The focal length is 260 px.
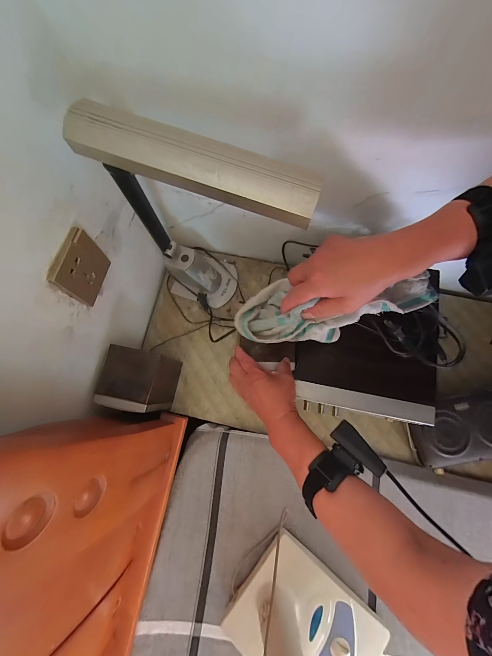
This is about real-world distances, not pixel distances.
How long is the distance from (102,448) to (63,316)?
20.2cm

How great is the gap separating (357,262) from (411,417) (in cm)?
29.8

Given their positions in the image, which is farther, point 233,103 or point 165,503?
point 165,503

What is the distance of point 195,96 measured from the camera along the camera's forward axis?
0.320 meters

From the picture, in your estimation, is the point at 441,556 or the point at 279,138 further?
the point at 279,138

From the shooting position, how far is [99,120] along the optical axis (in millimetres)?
268

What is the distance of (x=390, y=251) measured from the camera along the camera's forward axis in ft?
0.816

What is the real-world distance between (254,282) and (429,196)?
0.358 metres

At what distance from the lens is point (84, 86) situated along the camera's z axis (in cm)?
32.1

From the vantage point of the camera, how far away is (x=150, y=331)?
60.5 centimetres

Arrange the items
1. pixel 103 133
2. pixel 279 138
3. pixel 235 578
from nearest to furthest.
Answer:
pixel 103 133 → pixel 279 138 → pixel 235 578

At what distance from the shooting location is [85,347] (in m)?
0.422

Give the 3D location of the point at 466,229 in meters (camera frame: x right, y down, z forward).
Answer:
(0.207, -0.092, 0.246)

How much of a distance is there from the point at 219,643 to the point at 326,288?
0.606 meters

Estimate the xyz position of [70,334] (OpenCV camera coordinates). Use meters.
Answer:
(-0.265, 0.009, 0.397)

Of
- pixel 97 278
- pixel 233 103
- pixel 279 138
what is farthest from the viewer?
pixel 97 278

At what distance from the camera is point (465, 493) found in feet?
1.577

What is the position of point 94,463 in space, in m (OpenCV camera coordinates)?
(-0.166, 0.148, 0.286)

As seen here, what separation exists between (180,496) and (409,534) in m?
0.388

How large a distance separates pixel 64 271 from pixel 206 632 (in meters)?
0.626

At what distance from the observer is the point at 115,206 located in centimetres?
44.4

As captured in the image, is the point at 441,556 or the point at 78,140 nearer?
the point at 441,556

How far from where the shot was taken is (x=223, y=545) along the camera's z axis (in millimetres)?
474
